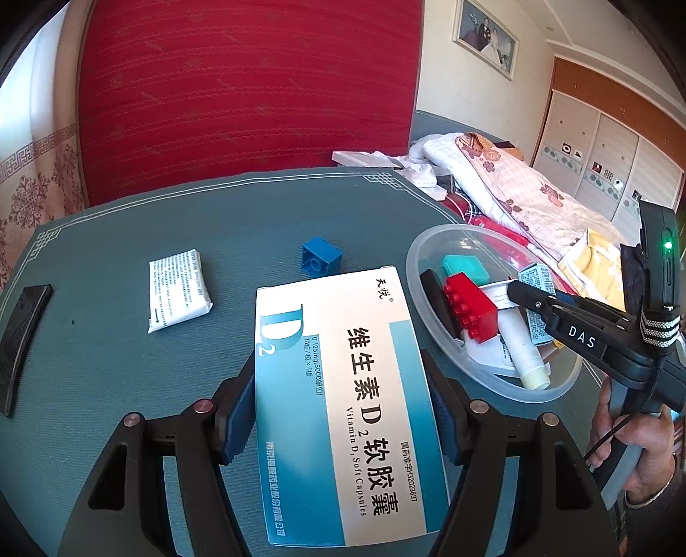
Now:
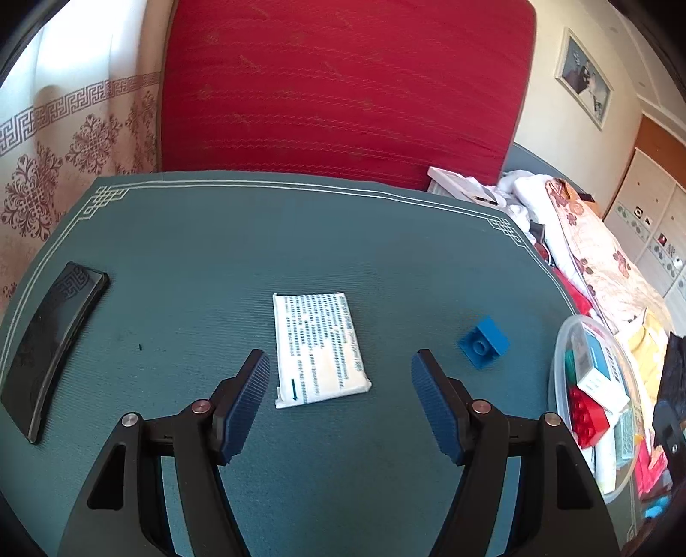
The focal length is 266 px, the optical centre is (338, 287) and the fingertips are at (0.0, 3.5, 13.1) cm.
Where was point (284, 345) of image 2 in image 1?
[152, 290]
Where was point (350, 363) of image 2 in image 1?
[194, 290]
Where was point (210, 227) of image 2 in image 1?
[119, 237]
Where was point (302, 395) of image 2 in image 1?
[162, 318]
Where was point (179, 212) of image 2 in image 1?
[98, 234]
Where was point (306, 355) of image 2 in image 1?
[164, 291]
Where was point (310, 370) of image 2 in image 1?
[166, 300]
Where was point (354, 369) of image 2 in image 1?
[197, 294]
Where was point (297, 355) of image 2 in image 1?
[159, 293]
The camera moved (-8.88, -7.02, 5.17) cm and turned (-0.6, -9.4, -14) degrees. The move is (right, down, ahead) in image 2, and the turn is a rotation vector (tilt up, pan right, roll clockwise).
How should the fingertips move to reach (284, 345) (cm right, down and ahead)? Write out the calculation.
Same point in image 1: (152, 290)
Lens distortion: too large to triangulate
Estimated depth ≈ 15.8 cm
Right of the camera ≈ -3.3 cm
Down from the camera ≈ 3.6 cm
From the fingertips = (right, down, depth) - fingertips = (-3.3, 3.6, 15.8) - (0.0, 3.5, 13.1) = (-3.3, 0.1, 2.7) cm
Between the fingers? no
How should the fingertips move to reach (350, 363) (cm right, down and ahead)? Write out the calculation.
Same point in image 1: (194, 290)
Lens distortion: noticeable, but triangulation still works here
Corrected for the turn = (194, 290) rotated by (0.6, 9.4, 14) degrees = (249, 260)
Shift in y = 260 - 363 = -103 px
Pixels from centre = 260 - 287 = -27 px
Depth = (focal length · move down - pixels from centre · move ahead) / shift = (266 · (-7.02) - (-27) · 5.17) / (-103) = (-1867.32 - (-139.59)) / (-103) = -1727.73 / (-103) = 16.8 cm
Right of the camera ≈ 0.8 cm
Down from the camera ≈ 5.0 cm
From the fingertips = (right, down, depth) - fingertips = (0.8, 5.0, 16.8) - (0.0, 3.5, 13.1) = (0.8, 1.5, 3.7) cm
Between the fingers? no
